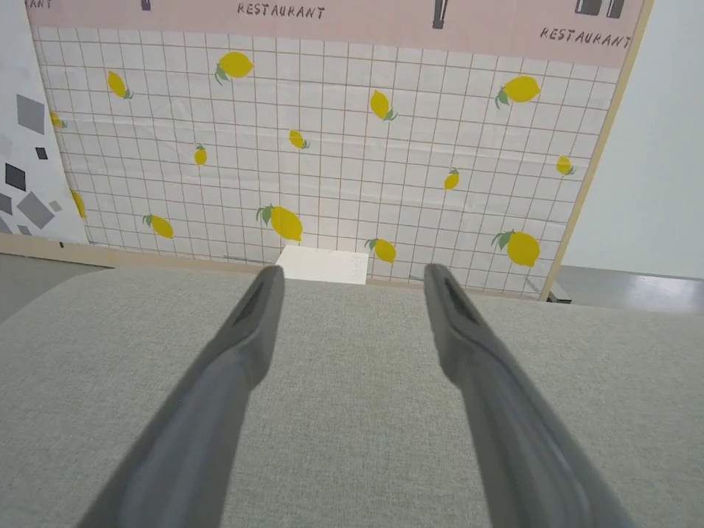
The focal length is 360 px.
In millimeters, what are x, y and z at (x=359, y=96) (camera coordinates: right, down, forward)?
(15, -348, 728)

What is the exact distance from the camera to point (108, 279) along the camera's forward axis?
1.297 feet

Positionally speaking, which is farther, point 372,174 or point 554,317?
point 372,174

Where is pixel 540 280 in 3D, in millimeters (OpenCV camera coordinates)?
(470, 40, 906)

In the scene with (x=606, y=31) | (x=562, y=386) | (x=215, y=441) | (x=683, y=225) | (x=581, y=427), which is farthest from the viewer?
(x=683, y=225)

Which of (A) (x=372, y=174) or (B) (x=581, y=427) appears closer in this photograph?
(B) (x=581, y=427)

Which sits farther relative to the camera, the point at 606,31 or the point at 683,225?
the point at 683,225

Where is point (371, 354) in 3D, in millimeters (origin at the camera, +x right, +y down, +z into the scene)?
(16, 74, 299)

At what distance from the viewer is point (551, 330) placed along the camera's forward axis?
1.156 feet

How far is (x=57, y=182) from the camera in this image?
0.865m

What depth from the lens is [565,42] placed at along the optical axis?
66.0 cm

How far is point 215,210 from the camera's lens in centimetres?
87.9

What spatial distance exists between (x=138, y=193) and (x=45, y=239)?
14.19 inches

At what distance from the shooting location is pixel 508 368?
0.236ft

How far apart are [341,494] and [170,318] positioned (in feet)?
0.721

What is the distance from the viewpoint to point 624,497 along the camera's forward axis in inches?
8.22

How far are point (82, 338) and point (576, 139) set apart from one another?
0.890m

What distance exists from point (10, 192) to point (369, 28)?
3.313ft

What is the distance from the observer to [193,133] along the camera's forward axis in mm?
786

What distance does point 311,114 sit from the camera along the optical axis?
75.1cm

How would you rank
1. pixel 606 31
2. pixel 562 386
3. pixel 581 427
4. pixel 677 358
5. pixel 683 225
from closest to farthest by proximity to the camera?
pixel 581 427 → pixel 562 386 → pixel 677 358 → pixel 606 31 → pixel 683 225

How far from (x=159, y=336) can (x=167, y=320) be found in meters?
0.022

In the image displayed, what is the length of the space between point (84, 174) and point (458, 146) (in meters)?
0.902
